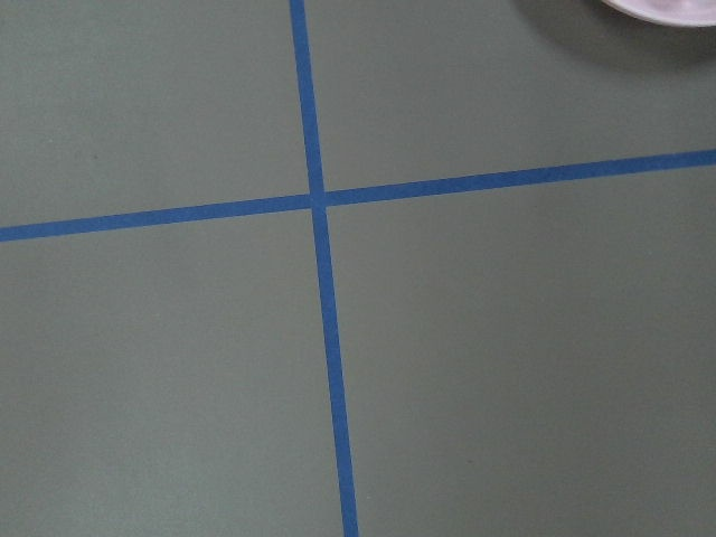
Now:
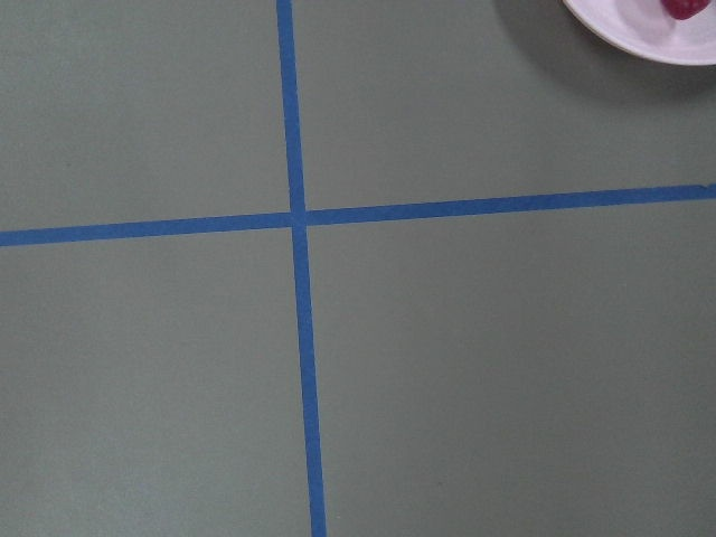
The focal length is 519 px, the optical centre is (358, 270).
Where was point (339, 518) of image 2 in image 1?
[368, 498]
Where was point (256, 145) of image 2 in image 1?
[274, 131]
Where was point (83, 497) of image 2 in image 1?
[115, 482]
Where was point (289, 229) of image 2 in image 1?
[309, 211]
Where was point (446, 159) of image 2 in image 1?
[462, 135]
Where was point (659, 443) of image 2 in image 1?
[693, 414]
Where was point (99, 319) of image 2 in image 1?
[127, 306]
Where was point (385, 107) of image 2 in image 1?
[399, 87]
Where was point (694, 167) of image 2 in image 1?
[714, 131]
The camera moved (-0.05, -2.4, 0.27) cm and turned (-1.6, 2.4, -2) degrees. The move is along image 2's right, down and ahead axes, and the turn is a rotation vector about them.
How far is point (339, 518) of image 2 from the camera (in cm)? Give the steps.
Match in image 1: (368, 498)
Lens distortion: small
With the camera's turn undone = (368, 498) rotated by (1.6, -2.4, 2) degrees = (339, 481)
Disparity in y = 481 - 518 = -37 px
Pixels from centre = 481 - 270 = 211 px
Depth = (focal length * move down - pixels from centre * move ahead) / disparity = (519 * (-2.4) - 211 * 0.27) / (-37) = (-1245.6 - 56.97) / (-37) = -1302.57 / (-37) = 35.2 cm
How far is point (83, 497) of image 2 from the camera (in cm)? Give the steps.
Match in image 1: (115, 482)
Lens distortion: small
With the camera's turn undone = (115, 482) rotated by (1.6, -2.4, 2) degrees = (84, 460)
Disparity in y = 460 - 497 = -37 px
Pixels from centre = 460 - 270 = 190 px
Depth = (focal length * move down - pixels from centre * move ahead) / disparity = (519 * (-2.4) - 190 * 0.27) / (-37) = (-1245.6 - 51.3) / (-37) = -1296.9 / (-37) = 35.1 cm
